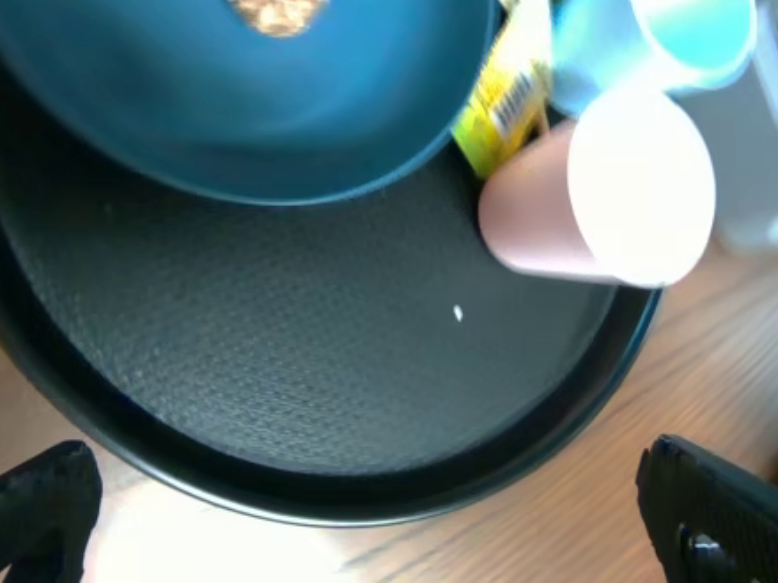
If the gripper is at the image centre, which way, right or left, must it move in the image to get away from the pink cup?
A: right
B: left
B
To set a cup down right next to the pink cup, which side of the image should it go on, right or left?
A: right
B: left
A
